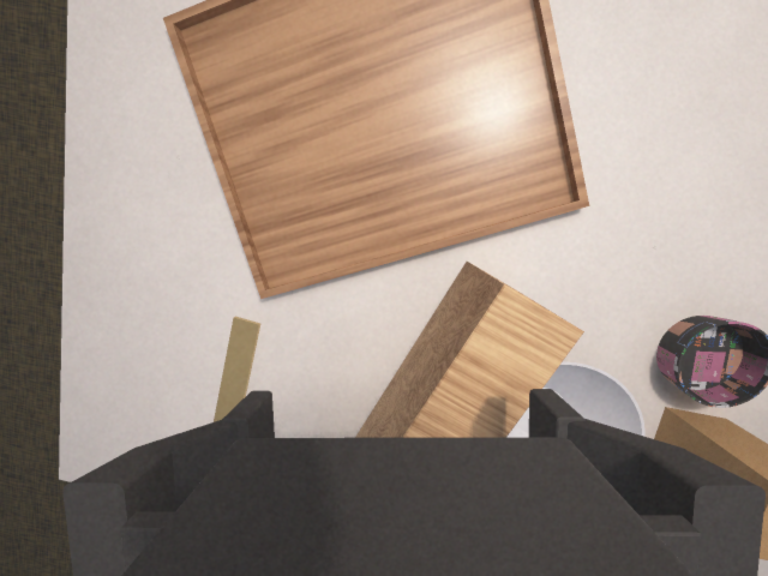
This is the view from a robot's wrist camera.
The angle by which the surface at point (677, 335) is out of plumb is 5 degrees.
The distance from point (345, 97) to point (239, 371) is 0.25 m.
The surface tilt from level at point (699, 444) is 90 degrees.
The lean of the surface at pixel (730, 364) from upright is 90 degrees.
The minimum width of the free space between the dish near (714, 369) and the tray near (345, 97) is 0.12 m.
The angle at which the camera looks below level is 79 degrees.
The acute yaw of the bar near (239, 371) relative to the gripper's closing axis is 74 degrees.
